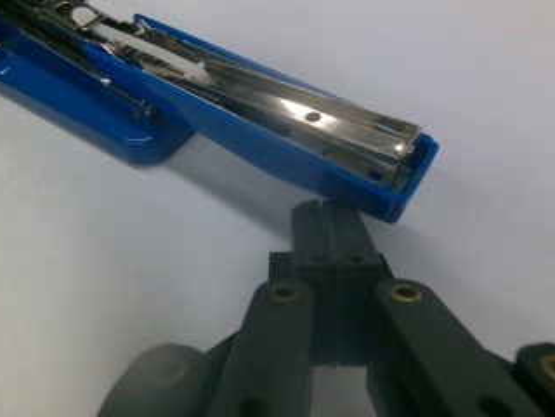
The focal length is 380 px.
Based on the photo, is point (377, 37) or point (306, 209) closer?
point (306, 209)

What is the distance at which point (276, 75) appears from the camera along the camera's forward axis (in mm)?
112

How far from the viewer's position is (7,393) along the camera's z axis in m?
0.097

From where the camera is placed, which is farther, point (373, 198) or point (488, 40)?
point (488, 40)

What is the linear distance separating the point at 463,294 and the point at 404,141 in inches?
2.08

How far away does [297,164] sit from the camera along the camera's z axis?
0.333 ft

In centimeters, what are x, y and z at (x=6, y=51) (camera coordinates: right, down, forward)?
(-10.9, -6.3, 15.4)

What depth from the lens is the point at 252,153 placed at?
11.1cm

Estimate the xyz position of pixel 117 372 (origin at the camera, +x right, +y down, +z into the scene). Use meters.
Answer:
(-0.042, 0.043, 0.099)

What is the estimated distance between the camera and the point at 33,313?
10.8 cm

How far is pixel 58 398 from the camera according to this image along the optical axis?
0.315 ft

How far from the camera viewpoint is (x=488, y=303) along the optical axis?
109mm

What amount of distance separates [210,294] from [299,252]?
4.4 centimetres

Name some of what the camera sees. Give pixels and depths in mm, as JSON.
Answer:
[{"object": "metal staple channel", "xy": [328, 122], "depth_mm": 97}]

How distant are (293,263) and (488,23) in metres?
0.187

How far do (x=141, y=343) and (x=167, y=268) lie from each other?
22mm

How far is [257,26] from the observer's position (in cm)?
18.6
